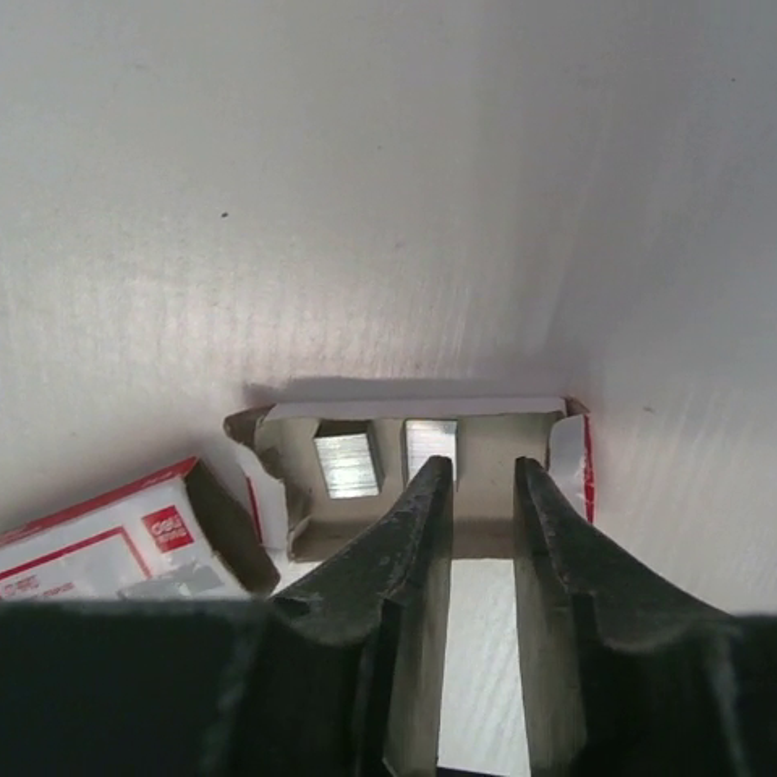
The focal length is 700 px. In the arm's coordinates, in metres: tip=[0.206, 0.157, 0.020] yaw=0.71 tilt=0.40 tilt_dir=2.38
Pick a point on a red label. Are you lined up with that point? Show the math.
Red label: at (167, 526)
Where the gripper would land: (483, 446)
Error right in the picture: about -0.072 m
Error up in the picture: about -0.016 m
Picture right, in the arm's axes = (cos(yaw), sin(yaw)) = (cos(0.71), sin(0.71)) = (0.758, 0.652)
Picture up, in the arm's axes = (-sin(yaw), cos(yaw)) = (-0.652, 0.758)
Move = error right * picture right + error up * picture up = -0.072 * (0.758, 0.652) + (-0.016) * (-0.652, 0.758) = (-0.044, -0.059) m
Goal = tip + move = (0.206, 0.157) + (-0.044, -0.059) = (0.162, 0.098) m
Length of the move = sqrt((-0.044)^2 + (-0.059)^2) = 0.074 m
Lined up (within 0.02 m)? 0.074 >= 0.02, so no
